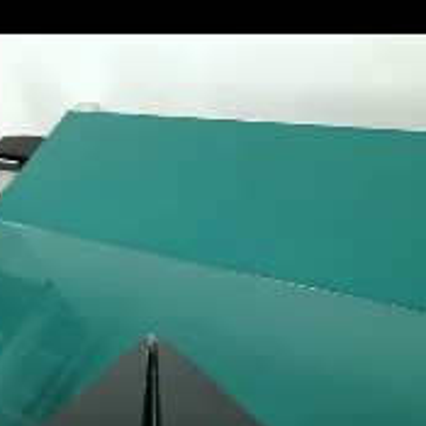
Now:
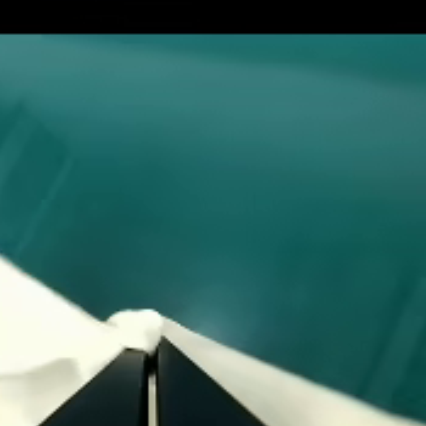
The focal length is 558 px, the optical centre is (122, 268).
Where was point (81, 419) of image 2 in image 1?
on the gripper
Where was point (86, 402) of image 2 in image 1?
on the gripper
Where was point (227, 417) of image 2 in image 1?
on the gripper
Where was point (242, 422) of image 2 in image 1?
on the gripper
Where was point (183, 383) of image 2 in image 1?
on the gripper
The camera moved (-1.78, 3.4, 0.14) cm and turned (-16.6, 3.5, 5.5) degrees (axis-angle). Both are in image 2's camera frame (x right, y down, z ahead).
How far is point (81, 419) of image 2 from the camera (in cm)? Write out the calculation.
Same point in image 1: it moves with the camera, so can't triangulate
Depth by eye ≈ 11.2 cm
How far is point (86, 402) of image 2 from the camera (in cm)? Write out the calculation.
Same point in image 1: it moves with the camera, so can't triangulate
Depth by eye ≈ 12.0 cm
